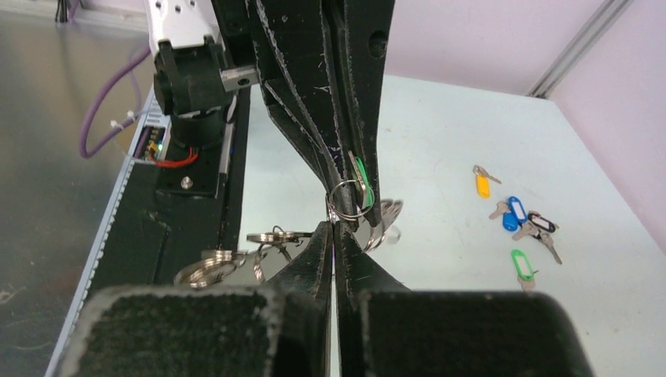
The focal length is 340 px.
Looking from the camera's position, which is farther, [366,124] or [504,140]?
[504,140]

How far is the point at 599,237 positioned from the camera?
557 millimetres

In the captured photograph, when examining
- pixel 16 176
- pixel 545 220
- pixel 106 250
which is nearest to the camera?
pixel 106 250

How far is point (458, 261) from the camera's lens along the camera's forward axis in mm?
464

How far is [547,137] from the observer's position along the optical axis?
702 millimetres

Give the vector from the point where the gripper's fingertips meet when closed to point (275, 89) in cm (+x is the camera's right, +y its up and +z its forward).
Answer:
(-2.7, 6.2, 0.3)

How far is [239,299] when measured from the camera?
3.4cm

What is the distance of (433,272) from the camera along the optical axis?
0.445 meters

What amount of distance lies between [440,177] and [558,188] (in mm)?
238

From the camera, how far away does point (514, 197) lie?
1.816 feet

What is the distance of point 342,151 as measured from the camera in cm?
13.4

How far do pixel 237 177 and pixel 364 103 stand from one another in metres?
0.369

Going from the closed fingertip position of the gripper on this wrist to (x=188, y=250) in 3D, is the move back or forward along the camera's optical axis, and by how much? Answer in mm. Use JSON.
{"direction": "forward", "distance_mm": 234}

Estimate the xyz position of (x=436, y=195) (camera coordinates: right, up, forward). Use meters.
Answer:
(0.158, -0.009, 0.530)

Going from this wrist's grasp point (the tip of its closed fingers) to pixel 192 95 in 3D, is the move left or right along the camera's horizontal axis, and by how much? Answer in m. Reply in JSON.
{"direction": "left", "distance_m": 0.157}

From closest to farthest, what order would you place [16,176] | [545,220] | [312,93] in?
[312,93], [16,176], [545,220]

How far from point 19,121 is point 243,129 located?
0.931 ft

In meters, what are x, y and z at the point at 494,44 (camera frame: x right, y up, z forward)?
(0.352, 0.323, 0.744)

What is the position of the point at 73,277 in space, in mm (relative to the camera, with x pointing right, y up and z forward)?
(-266, -89, 339)

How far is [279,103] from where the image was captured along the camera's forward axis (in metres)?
0.168

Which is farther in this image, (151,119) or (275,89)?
(151,119)

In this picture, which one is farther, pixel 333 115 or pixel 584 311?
pixel 584 311

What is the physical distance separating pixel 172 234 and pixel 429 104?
0.522 metres

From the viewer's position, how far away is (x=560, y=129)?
0.733 meters

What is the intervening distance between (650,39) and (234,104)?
29.90 inches

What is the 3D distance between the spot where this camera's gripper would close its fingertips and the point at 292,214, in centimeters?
30.5

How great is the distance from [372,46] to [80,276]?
0.378 metres
